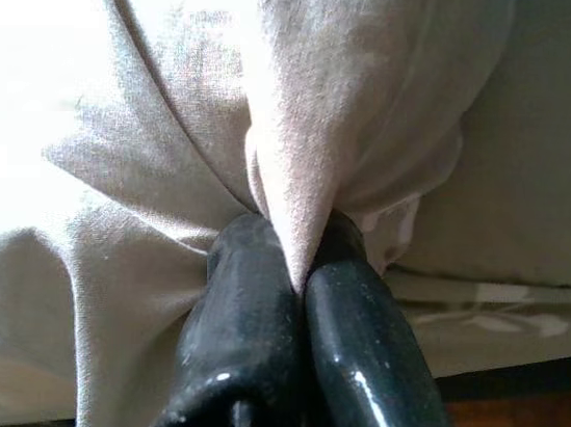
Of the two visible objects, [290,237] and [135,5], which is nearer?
[290,237]

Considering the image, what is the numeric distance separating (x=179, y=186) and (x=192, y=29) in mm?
32

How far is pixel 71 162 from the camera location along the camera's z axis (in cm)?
8.8

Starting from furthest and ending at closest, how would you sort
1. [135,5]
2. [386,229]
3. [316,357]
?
1. [386,229]
2. [135,5]
3. [316,357]

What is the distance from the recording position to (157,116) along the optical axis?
84 millimetres

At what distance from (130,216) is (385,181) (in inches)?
2.23

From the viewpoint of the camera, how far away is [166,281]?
0.091m

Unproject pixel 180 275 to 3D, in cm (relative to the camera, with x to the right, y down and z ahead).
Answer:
(-2.4, 1.4, 9.2)

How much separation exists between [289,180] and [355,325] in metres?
0.023

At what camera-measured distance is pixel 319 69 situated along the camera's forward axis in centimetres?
6.5

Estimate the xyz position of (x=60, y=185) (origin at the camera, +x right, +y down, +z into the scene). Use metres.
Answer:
(-0.051, -0.006, 0.092)

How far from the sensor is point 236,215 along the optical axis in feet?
0.304

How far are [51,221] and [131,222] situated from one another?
0.019m

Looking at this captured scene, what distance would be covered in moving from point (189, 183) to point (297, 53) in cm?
3.8

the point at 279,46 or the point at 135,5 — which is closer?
the point at 279,46

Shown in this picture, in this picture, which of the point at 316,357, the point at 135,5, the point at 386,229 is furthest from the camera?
the point at 386,229

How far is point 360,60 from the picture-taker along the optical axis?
0.218 ft

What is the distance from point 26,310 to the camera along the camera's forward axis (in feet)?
0.362

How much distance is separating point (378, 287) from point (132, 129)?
58 millimetres

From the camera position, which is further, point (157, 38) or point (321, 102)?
point (157, 38)

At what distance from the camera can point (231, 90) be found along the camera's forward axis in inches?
3.31

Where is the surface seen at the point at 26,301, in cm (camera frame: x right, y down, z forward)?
(-7.0, 2.4, 10.9)

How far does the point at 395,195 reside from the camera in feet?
0.324
